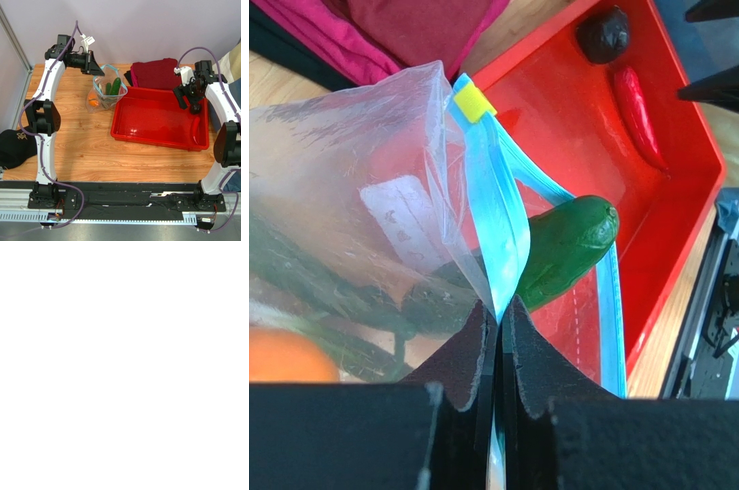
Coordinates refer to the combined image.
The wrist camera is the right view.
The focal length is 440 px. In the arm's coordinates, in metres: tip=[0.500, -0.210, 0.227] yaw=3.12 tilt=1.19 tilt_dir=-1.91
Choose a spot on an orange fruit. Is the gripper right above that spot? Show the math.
Orange fruit: pixel (254, 362)
Spot straight below the gripper: (319, 321)
Error right in the image ≈ -0.048 m
Error up in the image ≈ -0.024 m
Image right, in the arm's axes = (cos(yaw), sin(yaw)) = (cos(3.12), sin(3.12)) = (-1.000, 0.022)
Image up, in the arm's axes = (-sin(yaw), cos(yaw)) = (-0.022, -1.000)
Move = error right * image right + error up * image up = -0.048 * (-1.000, 0.022) + (-0.024) * (-0.022, -1.000) = (0.049, 0.023) m
Goal = tip + move = (0.500, -0.210) + (0.049, 0.023) = (0.549, -0.187) m
Distance to move = sqrt(0.049^2 + 0.023^2) = 0.054 m
Lined up (within 0.02 m)? 0.054 >= 0.02, so no
